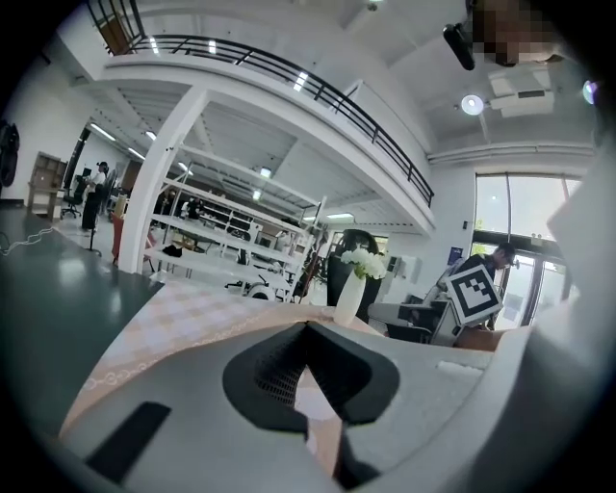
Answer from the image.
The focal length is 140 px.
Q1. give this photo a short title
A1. gripper's view of a workshop with a mezzanine

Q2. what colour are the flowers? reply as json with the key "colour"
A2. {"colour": "white"}

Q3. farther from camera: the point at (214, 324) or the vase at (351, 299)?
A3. vase at (351, 299)

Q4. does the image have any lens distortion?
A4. yes, strong fisheye distortion

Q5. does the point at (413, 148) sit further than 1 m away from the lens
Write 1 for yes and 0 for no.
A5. 1

